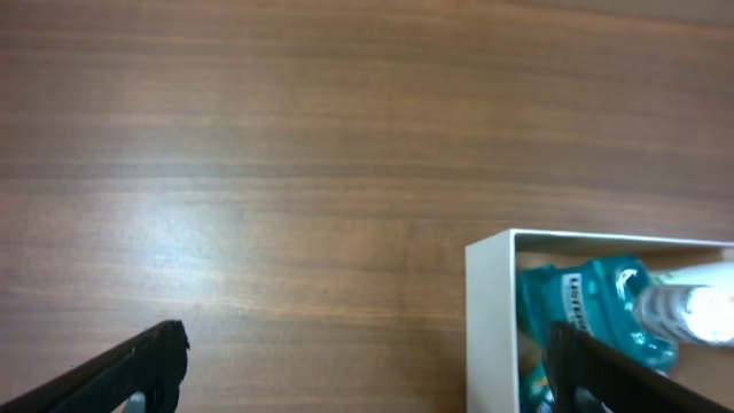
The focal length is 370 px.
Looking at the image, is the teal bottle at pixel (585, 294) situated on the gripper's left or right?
Right, I think.
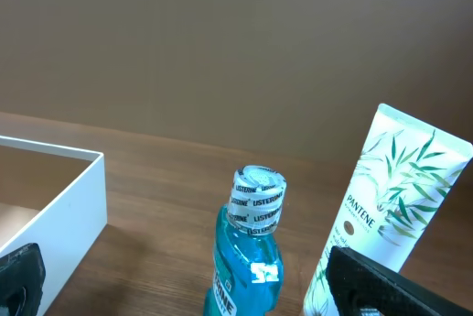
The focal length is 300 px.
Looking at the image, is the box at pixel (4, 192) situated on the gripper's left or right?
Left, I think.
